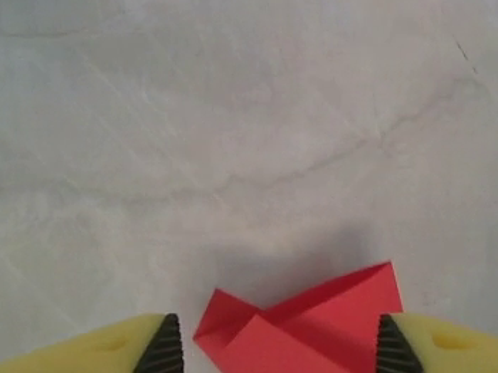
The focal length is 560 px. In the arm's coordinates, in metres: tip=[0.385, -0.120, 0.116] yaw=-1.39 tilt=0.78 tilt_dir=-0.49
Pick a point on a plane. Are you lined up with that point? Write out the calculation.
Plane: at (318, 372)
Where the gripper would land if it went straight down: (113, 278)
Error right in the picture ≈ 0.063 m
Error up in the picture ≈ -0.033 m
Picture right, in the arm's axes = (cos(yaw), sin(yaw)) = (cos(-1.39), sin(-1.39)) = (0.180, -0.984)
Picture up, in the arm's axes = (-sin(yaw), cos(yaw)) = (0.984, 0.180)
Move = error right * picture right + error up * picture up = 0.063 * (0.180, -0.984) + (-0.033) * (0.984, 0.180) = (-0.021, -0.068) m
Goal = tip + move = (0.385, -0.120) + (-0.021, -0.068) = (0.364, -0.188) m
Length of the move = sqrt((-0.021)^2 + (-0.068)^2) = 0.071 m
Lined up (within 0.02 m)? 0.071 >= 0.02, so no
